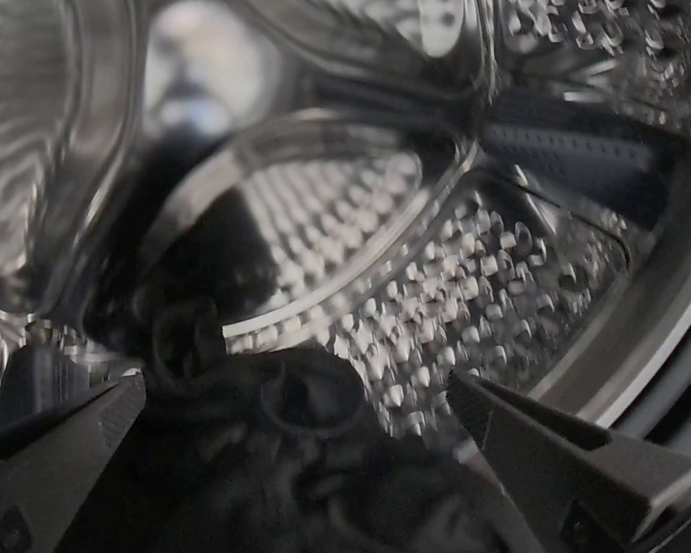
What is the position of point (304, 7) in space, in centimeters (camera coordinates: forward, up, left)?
(14.0, 14.7, 1.8)

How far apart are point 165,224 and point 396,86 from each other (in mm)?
187

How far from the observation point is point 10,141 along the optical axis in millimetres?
112

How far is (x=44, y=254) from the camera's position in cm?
15.9

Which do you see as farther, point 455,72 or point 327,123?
point 455,72

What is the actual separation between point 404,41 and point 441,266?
0.192 meters

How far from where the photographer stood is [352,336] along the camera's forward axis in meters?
0.305

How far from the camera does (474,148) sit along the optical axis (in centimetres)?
28.7

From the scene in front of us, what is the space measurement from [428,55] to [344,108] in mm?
93

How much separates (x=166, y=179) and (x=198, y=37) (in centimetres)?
8.2

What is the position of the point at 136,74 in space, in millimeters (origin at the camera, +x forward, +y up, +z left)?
(120, 98, 103)

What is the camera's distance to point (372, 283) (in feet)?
1.048

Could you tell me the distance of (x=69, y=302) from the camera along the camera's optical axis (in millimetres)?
187

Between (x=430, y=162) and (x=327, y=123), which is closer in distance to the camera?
(x=327, y=123)

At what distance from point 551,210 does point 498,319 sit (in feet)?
0.309

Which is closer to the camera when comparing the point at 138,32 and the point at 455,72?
the point at 138,32

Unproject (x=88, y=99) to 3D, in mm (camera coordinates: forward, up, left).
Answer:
(116, 87, 130)

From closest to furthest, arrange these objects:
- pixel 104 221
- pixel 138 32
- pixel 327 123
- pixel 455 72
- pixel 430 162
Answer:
pixel 138 32 < pixel 104 221 < pixel 327 123 < pixel 455 72 < pixel 430 162

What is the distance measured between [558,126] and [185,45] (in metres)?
0.238

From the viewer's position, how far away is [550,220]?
0.238 meters

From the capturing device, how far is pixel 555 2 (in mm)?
164

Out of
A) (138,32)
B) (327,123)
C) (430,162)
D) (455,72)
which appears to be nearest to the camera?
(138,32)

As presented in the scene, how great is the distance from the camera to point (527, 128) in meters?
0.204
